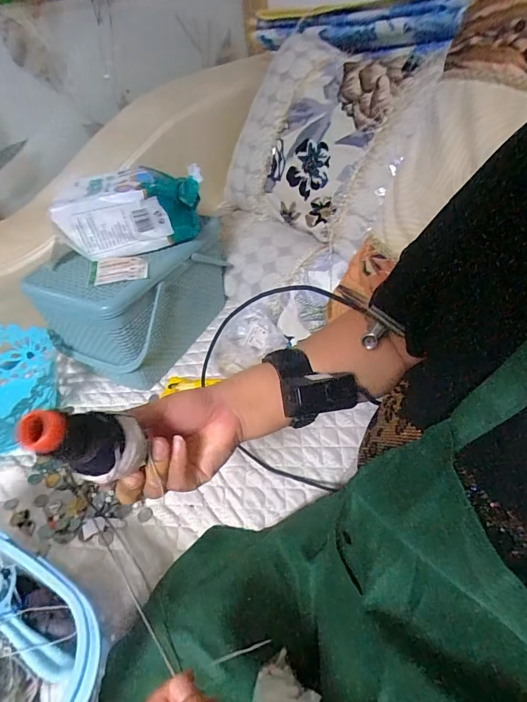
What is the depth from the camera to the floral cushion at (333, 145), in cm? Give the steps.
Edges: (409, 46), (322, 243)
Physical size across the line of sight ≈ 41.3 cm
Size in the image = √((409 - 322)² + (243 - 46)²) = 215 px
Focal length ≈ 410 px
Depth = focal length · physical size / size in the image = 410 · 41.3 / 215 = 78.8 cm
